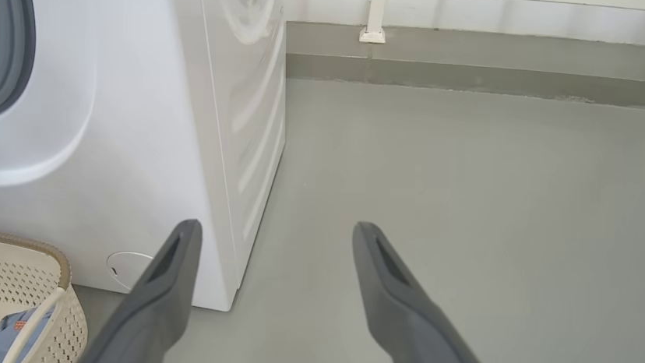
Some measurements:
> Please report the distance between the lens and the spot at (602, 45). No need to be exact.
1.10 metres
> Distance of the spot at (257, 230) from the lens? No need to be exact.
0.62 metres
> Estimate how far from the lens the spot at (528, 248) is. No need to be exact.
0.63 metres
> I'm trying to tell which is farther from the camera, the spot at (603, 60) or the spot at (449, 218).
the spot at (603, 60)
> Distance from the spot at (528, 248) to the spot at (603, 60)? No need to be exact.
0.68 metres
